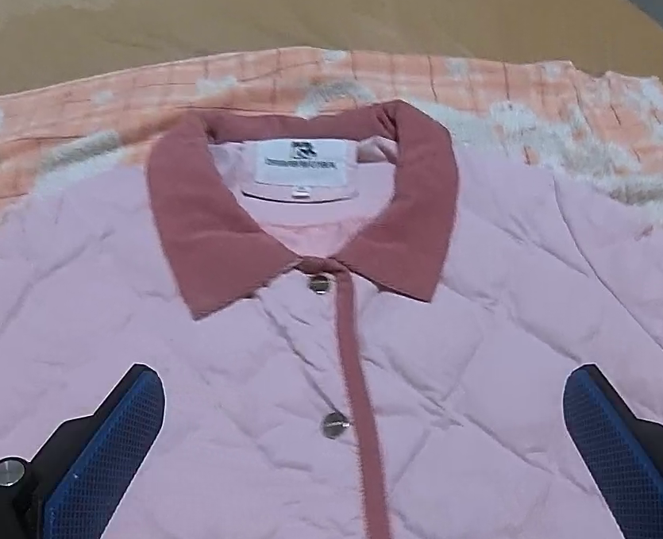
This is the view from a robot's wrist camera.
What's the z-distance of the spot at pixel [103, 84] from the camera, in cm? 47.4 centimeters
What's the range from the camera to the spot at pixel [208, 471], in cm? 23.7 centimeters
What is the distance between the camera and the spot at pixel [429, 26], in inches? 22.5 inches
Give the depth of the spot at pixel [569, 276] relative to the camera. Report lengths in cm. 31.3 centimeters
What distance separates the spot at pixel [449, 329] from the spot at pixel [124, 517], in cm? 21.8 centimeters
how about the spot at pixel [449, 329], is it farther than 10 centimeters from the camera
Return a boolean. true
